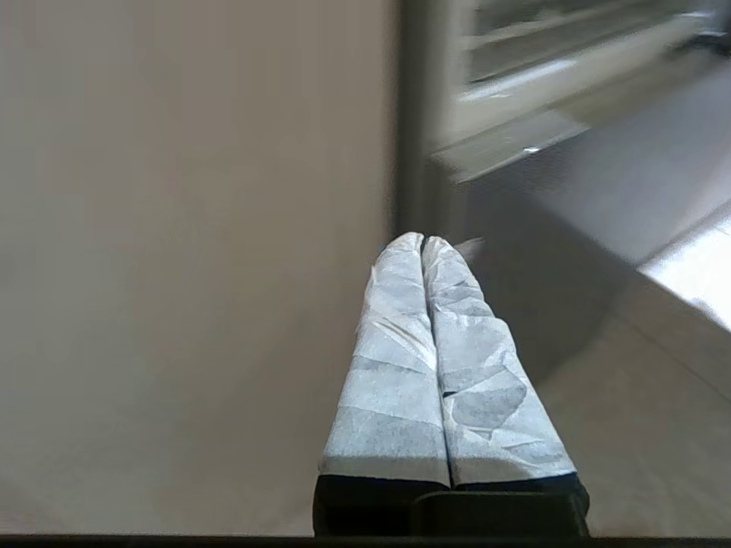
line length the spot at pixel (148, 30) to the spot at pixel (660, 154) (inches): 31.3
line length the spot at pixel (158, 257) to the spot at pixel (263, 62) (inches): 7.5
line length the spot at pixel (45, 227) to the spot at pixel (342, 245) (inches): 12.0
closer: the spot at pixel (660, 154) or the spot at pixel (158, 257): spot at pixel (158, 257)
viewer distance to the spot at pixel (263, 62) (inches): 15.5
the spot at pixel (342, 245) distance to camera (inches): 23.4
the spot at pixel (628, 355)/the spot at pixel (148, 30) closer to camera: spot at pixel (148, 30)
